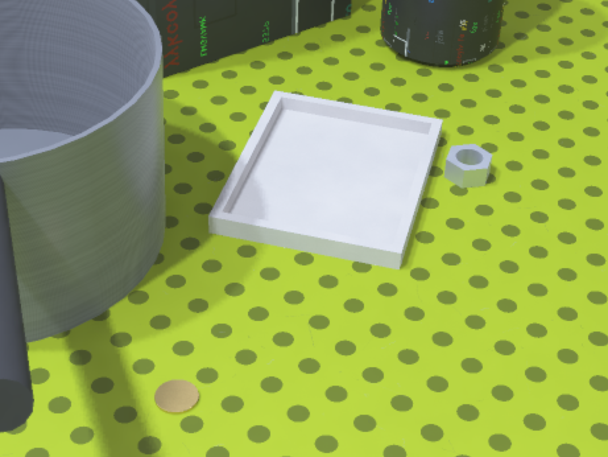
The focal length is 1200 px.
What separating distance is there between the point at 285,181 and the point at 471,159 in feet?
0.384

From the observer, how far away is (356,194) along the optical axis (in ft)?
2.338

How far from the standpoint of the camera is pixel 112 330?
62.2 cm

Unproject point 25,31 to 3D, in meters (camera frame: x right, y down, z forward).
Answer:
(-0.164, -0.116, 0.710)

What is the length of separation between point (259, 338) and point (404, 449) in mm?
101

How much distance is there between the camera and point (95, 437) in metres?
0.566

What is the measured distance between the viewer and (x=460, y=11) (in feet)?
2.624

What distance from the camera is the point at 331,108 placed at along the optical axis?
0.771 m

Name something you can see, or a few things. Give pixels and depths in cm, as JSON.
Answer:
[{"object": "tray", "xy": [330, 180], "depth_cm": 72.3}, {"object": "coin", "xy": [176, 396], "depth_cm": 58.5}, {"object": "nut", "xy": [467, 165], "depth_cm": 72.1}]

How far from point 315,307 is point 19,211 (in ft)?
0.551

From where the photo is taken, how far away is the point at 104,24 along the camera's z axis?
0.684 meters

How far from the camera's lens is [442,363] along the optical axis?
610mm

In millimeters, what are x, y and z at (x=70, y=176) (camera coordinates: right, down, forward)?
(-109, -24, 564)

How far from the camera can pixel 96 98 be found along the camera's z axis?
721 mm
